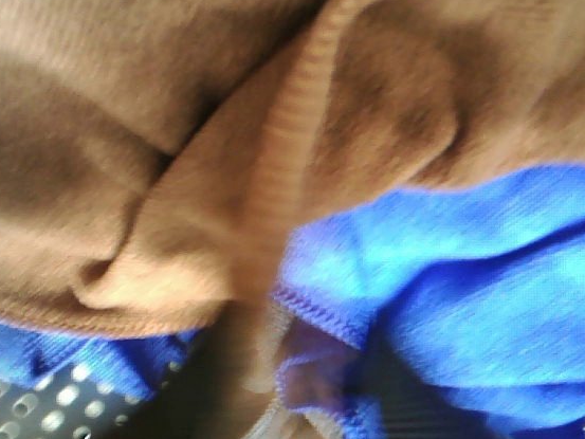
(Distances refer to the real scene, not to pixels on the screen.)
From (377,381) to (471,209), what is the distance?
0.047m

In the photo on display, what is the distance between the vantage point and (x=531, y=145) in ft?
0.351

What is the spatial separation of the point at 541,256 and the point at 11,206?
0.420ft

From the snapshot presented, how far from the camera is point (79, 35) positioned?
0.318ft

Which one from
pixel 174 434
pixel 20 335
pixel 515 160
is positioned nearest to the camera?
pixel 174 434

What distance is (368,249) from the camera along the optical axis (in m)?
0.131

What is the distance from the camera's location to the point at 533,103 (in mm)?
101

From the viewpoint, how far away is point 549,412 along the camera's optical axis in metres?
0.149

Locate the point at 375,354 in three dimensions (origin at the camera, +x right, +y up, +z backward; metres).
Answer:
(0.017, -0.027, -0.107)

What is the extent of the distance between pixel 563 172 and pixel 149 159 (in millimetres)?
93

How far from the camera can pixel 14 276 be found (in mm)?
144

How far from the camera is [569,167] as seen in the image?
0.387 ft

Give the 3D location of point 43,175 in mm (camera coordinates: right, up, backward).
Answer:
(-55, 10, -116)

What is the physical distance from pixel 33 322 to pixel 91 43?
0.092 m

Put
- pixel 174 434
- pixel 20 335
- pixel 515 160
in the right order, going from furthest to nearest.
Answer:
pixel 20 335 > pixel 515 160 > pixel 174 434

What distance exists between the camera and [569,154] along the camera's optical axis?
10.8 cm

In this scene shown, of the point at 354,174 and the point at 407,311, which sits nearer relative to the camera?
the point at 354,174

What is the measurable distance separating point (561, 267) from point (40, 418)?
0.537 ft

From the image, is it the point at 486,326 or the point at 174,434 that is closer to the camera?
the point at 174,434

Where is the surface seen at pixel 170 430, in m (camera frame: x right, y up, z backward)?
(-0.018, -0.030, -0.077)

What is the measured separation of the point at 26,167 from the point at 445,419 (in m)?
0.098

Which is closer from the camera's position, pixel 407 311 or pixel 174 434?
pixel 174 434

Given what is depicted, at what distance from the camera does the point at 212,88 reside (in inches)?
4.19
